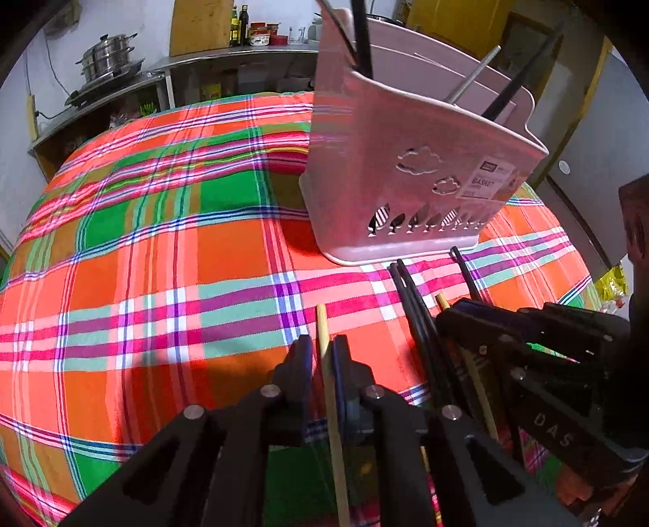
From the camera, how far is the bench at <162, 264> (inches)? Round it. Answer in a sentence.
In camera coordinates, the bench at <162, 264> has a depth of 5 inches.

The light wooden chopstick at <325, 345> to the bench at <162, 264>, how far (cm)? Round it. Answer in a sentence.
The vector from the light wooden chopstick at <325, 345> to the bench at <162, 264> has a length of 11 centimetres.

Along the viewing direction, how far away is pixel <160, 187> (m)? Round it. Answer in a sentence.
From the viewpoint of this photo, pixel <160, 187> is 0.16 metres away.

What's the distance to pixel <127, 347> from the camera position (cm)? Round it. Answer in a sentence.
The distance from the camera to pixel <127, 347> is 10 centimetres.

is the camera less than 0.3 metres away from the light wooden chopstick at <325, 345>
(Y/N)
Y

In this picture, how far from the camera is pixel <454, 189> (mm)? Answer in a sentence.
Measured from the camera, pixel <454, 189> is 120 millimetres away.

